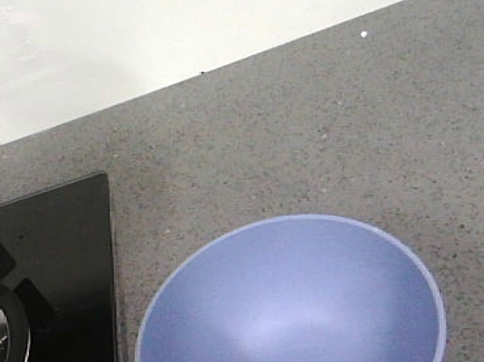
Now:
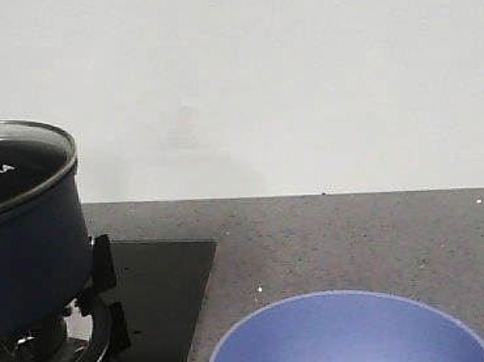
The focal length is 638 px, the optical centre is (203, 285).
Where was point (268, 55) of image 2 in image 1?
out of view
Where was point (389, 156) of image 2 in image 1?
[258, 9]
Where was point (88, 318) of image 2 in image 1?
out of view
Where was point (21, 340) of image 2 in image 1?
out of view
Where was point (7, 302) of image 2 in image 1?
out of view
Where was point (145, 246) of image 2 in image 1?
[33, 201]
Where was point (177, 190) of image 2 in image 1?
[44, 117]
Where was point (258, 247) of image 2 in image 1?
[152, 164]
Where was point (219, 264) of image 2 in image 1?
[117, 198]
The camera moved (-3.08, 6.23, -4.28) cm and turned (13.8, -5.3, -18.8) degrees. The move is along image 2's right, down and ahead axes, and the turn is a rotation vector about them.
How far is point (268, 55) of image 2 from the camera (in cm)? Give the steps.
Same point in image 1: out of view, so can't triangulate
Estimated depth: about 61.9 cm
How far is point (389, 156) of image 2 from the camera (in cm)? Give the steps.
Same point in image 1: (258, 9)
Lens distortion: small
Without the rotation = (258, 9) rotated by (-13.8, 5.3, 18.8) degrees = (370, 211)
Shift in y = 211 - 156 = 55 px
Pixels from centre = 211 - 285 = -74 px
Depth = (focal length * move down - pixels from centre * move ahead) / shift = (638 * 6.23 - (-74) * (-4.28)) / 55 = (3974.74 - 316.72) / 55 = 3658.02 / 55 = 66.5 cm
